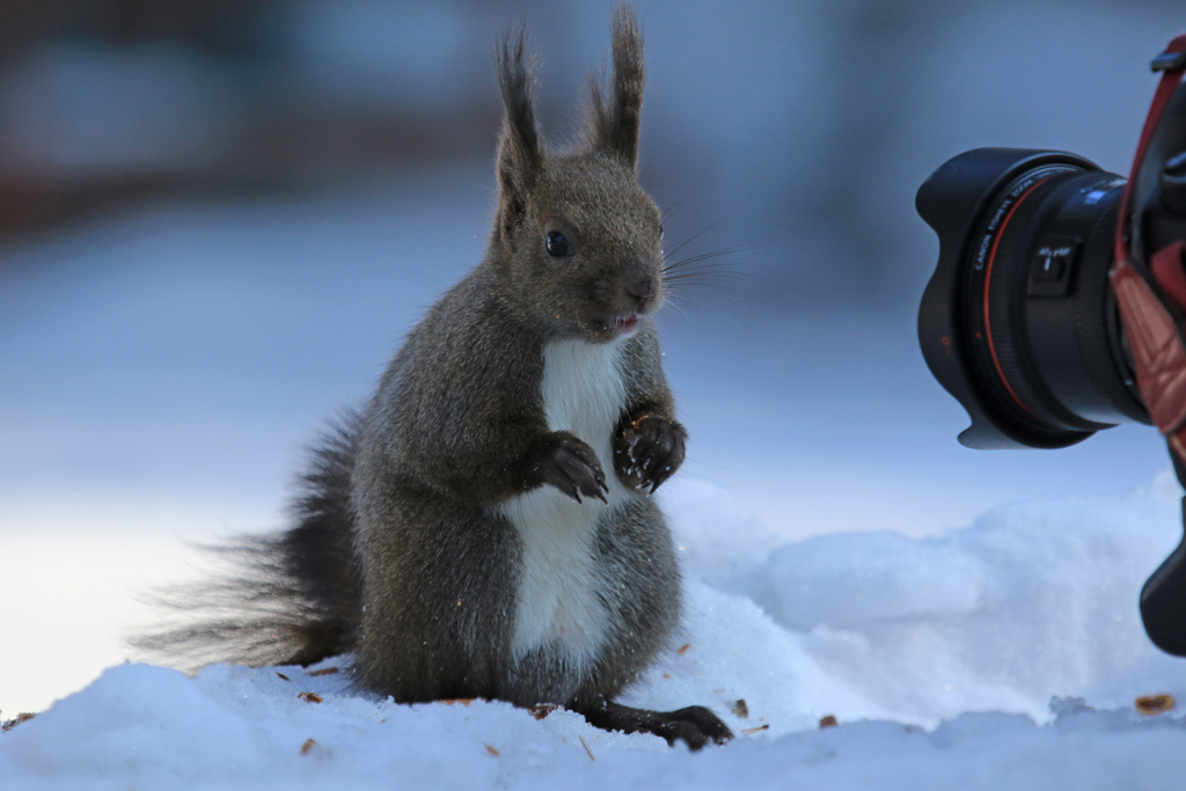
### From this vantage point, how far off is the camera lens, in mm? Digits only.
535

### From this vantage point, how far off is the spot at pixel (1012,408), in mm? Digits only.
556

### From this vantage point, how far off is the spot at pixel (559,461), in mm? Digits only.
567

